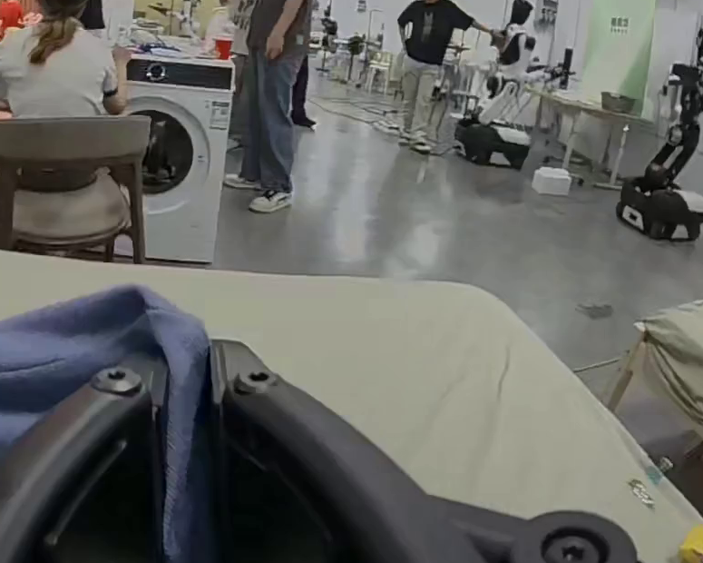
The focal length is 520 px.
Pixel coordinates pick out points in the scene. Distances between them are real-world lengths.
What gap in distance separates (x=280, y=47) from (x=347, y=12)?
18.360ft

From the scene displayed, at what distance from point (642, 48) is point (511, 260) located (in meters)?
3.076

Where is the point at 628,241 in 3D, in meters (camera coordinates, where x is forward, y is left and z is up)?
(3.457, -1.987, 0.146)

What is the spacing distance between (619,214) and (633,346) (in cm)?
287.0

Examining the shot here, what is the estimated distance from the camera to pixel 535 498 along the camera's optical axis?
24.16 inches

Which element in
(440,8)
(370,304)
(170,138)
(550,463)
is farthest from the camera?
(440,8)

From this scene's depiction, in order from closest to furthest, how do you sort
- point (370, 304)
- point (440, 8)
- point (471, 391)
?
point (471, 391), point (370, 304), point (440, 8)

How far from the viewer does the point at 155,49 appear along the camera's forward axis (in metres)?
1.709

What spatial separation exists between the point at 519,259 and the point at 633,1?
3.379 meters

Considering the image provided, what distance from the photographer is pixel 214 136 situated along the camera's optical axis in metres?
1.863

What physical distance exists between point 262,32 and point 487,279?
67.46 inches

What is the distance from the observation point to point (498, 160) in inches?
191.37

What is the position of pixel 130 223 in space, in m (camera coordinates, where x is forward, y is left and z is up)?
(1.431, 0.653, 0.154)

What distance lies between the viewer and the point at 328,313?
35.95 inches

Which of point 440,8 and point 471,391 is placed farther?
point 440,8

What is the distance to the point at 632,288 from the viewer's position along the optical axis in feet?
8.993

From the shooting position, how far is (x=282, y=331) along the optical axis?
2.744 feet

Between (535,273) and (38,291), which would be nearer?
(38,291)

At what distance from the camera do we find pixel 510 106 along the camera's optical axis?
192.58 inches

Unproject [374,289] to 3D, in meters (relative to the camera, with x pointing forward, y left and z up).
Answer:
(1.031, -0.045, -0.016)

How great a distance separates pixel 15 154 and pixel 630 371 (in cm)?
183.4

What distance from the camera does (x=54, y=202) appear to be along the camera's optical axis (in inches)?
51.93

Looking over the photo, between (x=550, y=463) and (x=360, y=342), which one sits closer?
(x=550, y=463)
